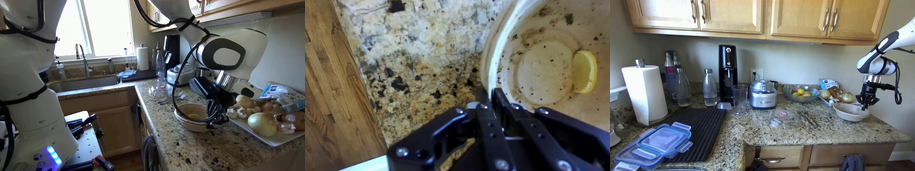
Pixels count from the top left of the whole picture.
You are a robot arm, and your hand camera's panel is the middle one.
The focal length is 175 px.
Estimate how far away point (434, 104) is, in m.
0.231
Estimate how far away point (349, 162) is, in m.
1.182
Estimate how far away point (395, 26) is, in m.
0.215
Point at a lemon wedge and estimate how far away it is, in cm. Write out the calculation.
Location: (585, 71)
Edge pixels: (584, 50), (584, 93)
Apparent span = 93 - 50 = 43 px
Real span: about 5.2 cm
Distance = focal length * real span / apparent span = 175 * 5.2 / 43 = 21.2 cm
